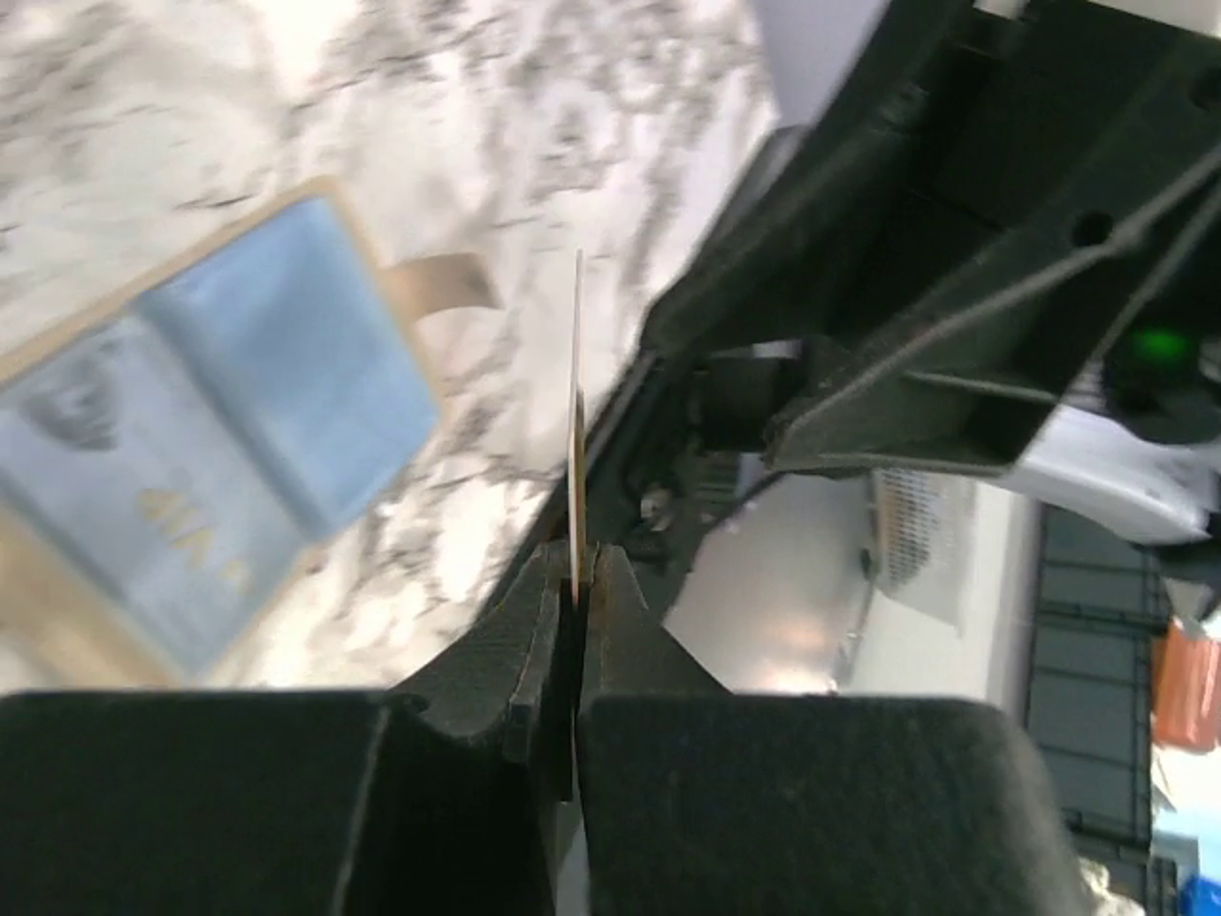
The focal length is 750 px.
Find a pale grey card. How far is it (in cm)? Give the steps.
Location: (121, 462)
Opposite edges: (40, 366), (246, 623)
Apparent span = √((246 - 40)² + (623 - 366)²) = 329 px
True span ≈ 9.0 cm
Distance from the camera = focal length × true span / apparent span = 750 × 9.0 / 329 = 20.5 cm
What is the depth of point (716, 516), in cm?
53.9
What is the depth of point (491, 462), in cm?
33.9
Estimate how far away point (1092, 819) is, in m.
1.955
